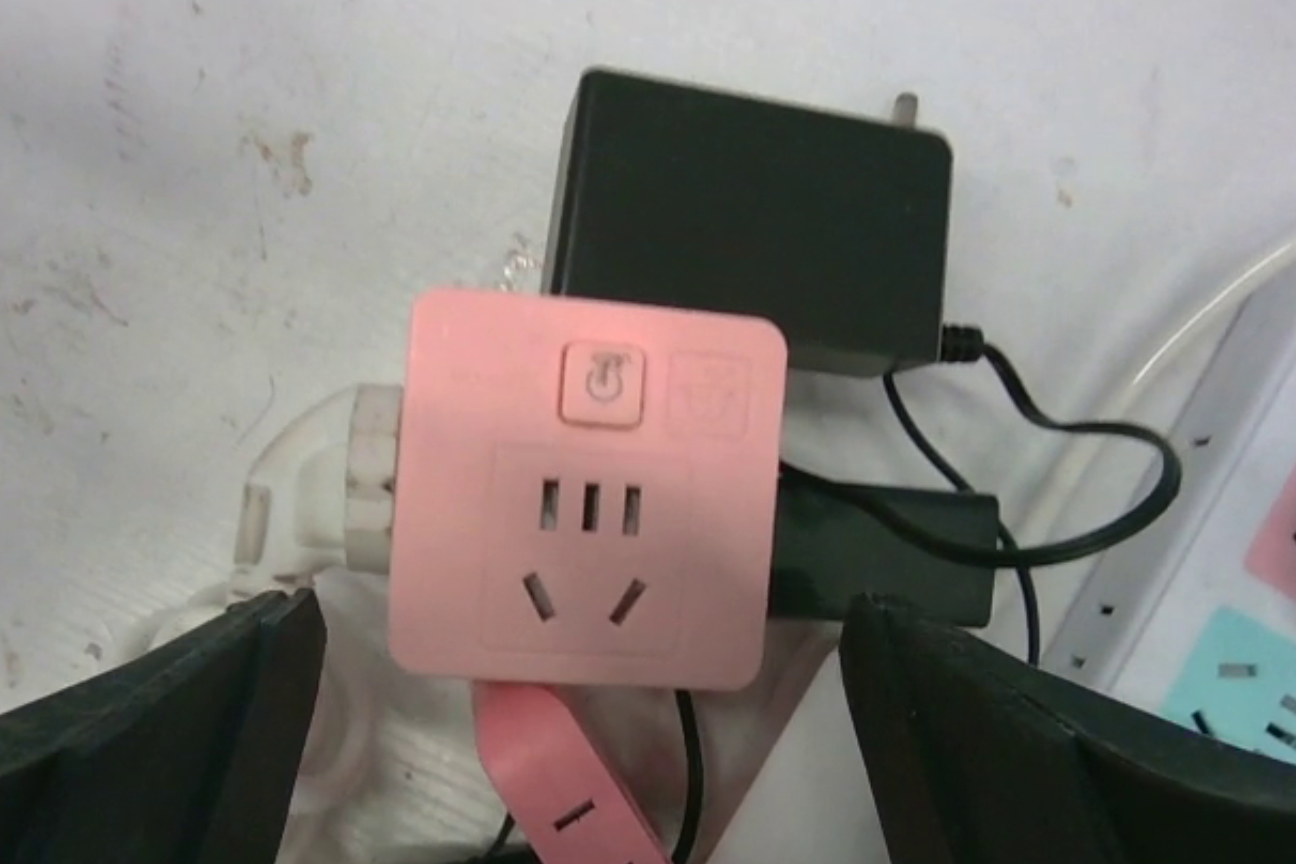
> If you listed the objects in the order a Hebrew reader scans a line, which comes first, the black adapter at column 745, row 204 or the white power strip?
A: the black adapter B: the white power strip
B: the white power strip
> Seen through the back of a slide of this image, which side holds the white power strip, right or left?
A: right B: left
B: left
